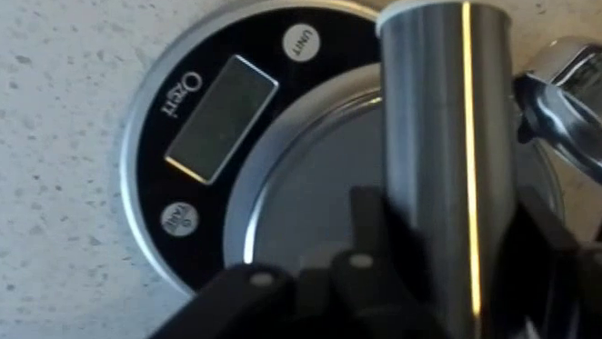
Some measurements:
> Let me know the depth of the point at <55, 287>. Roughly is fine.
31 centimeters
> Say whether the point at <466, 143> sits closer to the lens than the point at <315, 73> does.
Yes
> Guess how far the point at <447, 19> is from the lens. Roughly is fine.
16 centimeters
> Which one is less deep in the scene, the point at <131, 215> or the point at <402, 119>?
The point at <402, 119>
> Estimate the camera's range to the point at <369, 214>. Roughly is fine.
15 centimeters
